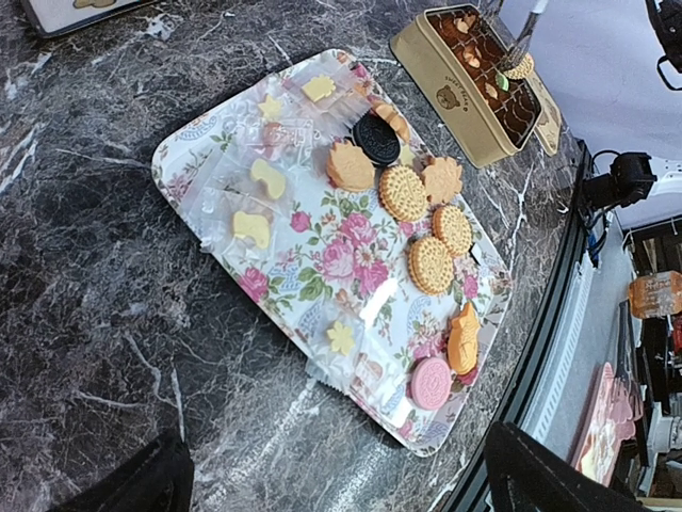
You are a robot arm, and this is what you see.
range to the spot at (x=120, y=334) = 175 mm
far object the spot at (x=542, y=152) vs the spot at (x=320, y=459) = The spot at (x=542, y=152)
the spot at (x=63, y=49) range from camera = 174 mm
